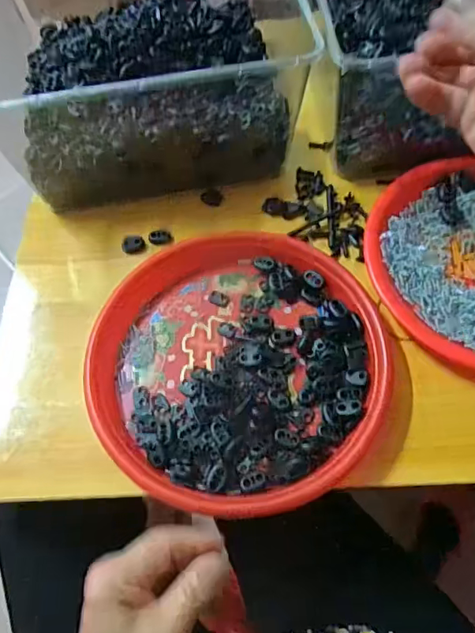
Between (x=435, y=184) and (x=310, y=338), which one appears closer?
(x=310, y=338)

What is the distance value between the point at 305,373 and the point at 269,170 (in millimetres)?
230

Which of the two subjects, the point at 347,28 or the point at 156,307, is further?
the point at 347,28

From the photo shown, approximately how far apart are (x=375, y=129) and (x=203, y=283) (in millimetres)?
224

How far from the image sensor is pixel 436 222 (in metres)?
0.477

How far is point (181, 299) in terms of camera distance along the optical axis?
458 mm

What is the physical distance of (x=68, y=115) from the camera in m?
0.518

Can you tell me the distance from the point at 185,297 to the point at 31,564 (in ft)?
0.899

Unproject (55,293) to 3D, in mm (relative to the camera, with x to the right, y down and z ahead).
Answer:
(-190, -24, 523)

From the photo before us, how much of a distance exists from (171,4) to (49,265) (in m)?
0.339

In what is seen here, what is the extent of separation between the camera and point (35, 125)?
521mm

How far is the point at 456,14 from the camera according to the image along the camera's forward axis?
0.249 meters

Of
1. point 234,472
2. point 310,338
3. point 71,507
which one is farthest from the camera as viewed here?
point 71,507

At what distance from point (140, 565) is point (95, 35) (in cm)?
51.0

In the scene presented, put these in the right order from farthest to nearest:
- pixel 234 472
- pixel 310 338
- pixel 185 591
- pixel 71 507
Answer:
pixel 71 507 → pixel 310 338 → pixel 234 472 → pixel 185 591

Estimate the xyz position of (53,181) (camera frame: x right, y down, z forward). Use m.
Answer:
(-0.183, -0.134, 0.497)

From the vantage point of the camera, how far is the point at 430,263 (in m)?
0.455

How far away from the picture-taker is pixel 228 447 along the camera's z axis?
38.0cm

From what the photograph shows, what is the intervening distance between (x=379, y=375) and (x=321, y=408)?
0.052 metres

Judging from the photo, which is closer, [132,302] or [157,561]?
[157,561]

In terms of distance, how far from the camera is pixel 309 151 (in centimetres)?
53.7

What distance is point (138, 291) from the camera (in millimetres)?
439

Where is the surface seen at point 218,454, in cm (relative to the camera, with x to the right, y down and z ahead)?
(-1.4, 10.4, 37.7)
